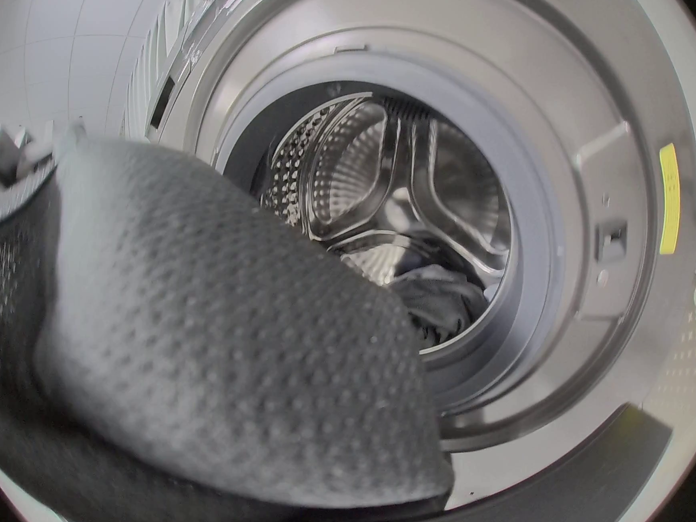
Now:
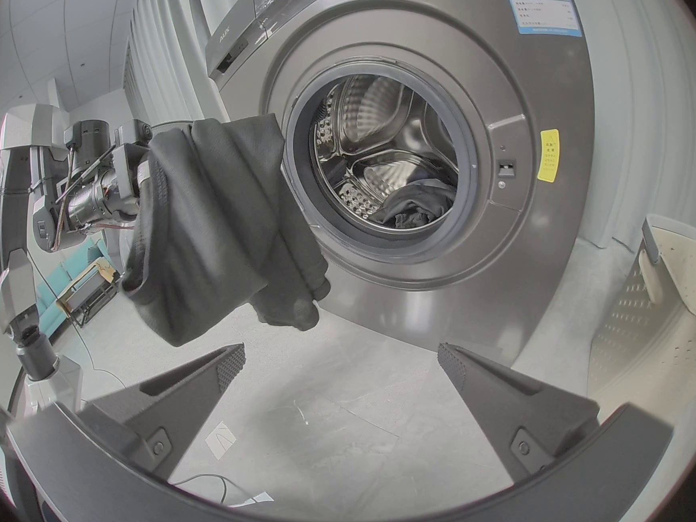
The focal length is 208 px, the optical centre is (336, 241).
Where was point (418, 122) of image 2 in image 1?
[404, 191]
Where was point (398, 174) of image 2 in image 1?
[382, 260]
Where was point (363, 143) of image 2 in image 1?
[337, 225]
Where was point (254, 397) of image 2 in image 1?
out of view
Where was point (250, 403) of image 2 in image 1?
out of view
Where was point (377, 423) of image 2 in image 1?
out of view
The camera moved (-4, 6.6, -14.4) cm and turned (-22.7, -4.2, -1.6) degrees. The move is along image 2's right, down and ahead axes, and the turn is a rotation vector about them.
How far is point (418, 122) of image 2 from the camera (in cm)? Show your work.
Same point in image 1: (404, 191)
Lens distortion: too large to triangulate
Depth by eye ≈ 44.8 cm
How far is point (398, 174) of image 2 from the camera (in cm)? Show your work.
Same point in image 1: (382, 260)
Lens distortion: small
Corrected for the turn = (382, 260) rotated by (22.7, 4.2, 1.6) degrees = (401, 177)
Shift in x = 401 - 398 = 3 px, too small to triangulate
Depth by eye ≈ 57.8 cm
